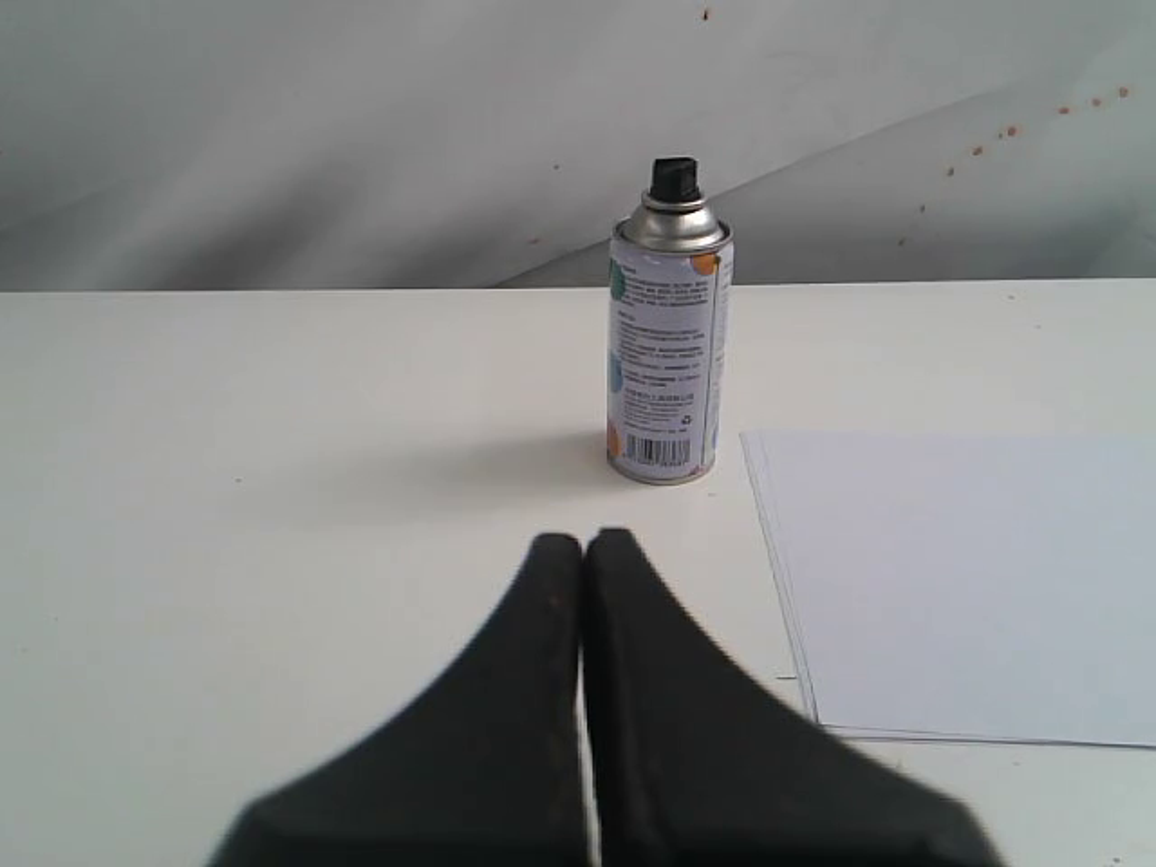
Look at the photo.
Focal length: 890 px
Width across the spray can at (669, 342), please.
~58 millimetres

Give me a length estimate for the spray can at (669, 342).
~166 millimetres

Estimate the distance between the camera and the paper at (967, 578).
~401 millimetres

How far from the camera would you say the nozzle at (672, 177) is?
~417 millimetres

